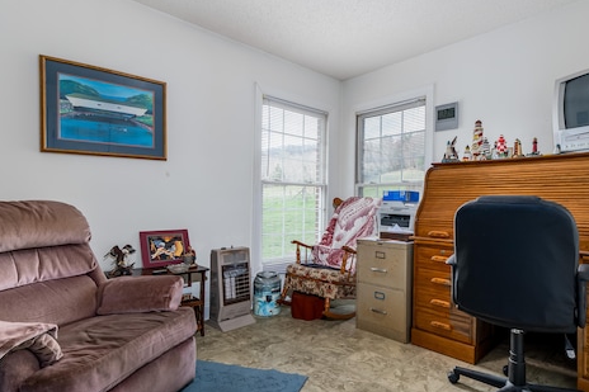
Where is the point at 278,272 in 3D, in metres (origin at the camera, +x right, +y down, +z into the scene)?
(-0.15, 0.84, 3.78)

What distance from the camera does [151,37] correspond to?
3003 mm

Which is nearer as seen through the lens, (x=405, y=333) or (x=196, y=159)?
(x=405, y=333)

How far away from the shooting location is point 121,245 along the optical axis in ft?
9.29

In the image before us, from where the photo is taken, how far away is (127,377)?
1603mm

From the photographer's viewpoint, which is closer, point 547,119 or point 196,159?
point 547,119

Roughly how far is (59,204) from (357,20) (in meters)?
2.59

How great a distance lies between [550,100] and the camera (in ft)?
8.28

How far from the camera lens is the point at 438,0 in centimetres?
252

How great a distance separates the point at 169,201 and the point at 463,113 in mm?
2811

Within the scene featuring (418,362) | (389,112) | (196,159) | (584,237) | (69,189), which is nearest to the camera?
(584,237)

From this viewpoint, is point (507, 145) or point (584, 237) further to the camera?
point (507, 145)

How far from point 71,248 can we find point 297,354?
161 cm

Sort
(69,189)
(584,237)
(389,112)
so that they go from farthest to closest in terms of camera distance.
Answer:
(389,112)
(69,189)
(584,237)

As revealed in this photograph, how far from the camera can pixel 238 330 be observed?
2.96 meters

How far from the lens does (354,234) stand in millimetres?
3524

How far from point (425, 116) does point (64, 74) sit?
121 inches

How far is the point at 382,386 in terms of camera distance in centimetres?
195

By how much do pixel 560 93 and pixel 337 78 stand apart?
265 centimetres

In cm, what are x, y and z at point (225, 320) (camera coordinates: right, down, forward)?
(-58, 108, 301)

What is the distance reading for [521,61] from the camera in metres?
2.71

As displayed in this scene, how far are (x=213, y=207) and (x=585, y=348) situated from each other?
117 inches

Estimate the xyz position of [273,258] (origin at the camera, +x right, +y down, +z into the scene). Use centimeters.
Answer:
(-21, 68, 378)
